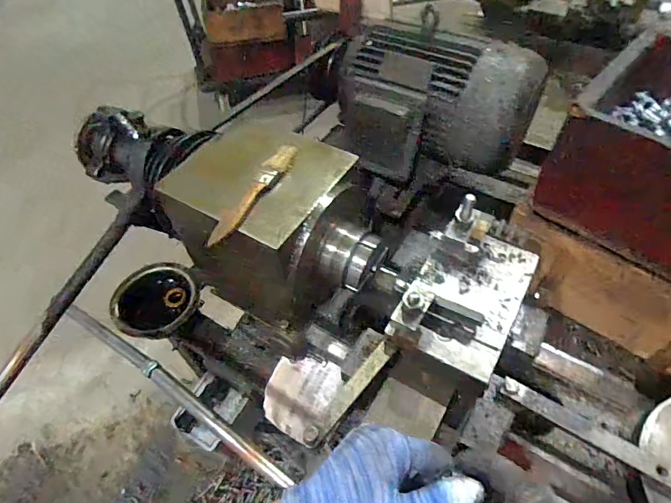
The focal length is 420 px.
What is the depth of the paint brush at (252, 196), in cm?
43.8
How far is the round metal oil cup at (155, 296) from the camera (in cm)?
67.8
